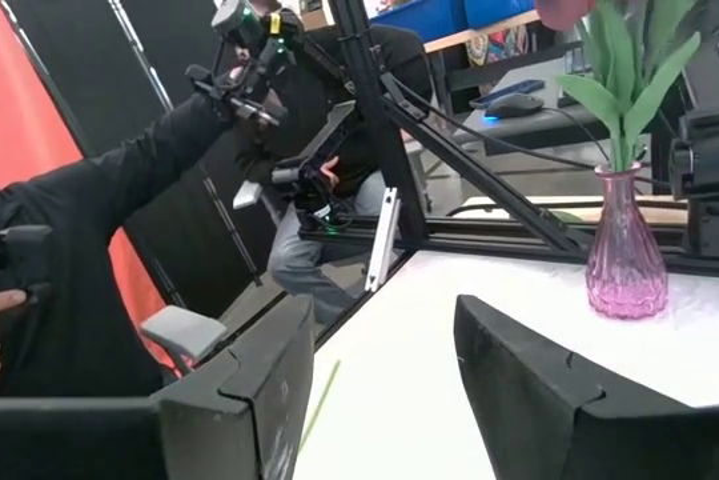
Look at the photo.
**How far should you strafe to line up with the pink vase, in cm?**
24.7 cm right.

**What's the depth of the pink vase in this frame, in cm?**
39.4 cm.

